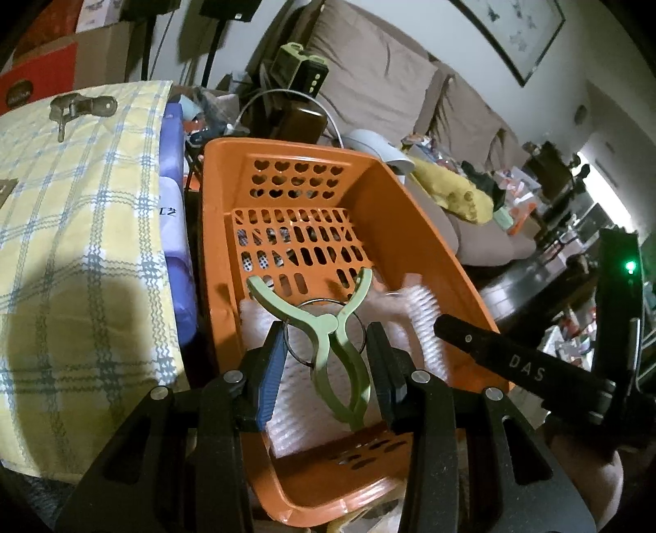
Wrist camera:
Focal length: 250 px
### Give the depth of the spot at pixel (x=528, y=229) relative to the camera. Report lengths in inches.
Maybe 45.9 inches.

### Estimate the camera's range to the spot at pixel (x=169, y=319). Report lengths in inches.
It's 3.6 inches away.

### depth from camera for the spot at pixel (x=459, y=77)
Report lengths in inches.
Looks like 32.4 inches.

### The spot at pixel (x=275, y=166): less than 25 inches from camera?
Yes

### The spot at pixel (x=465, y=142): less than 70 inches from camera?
Yes

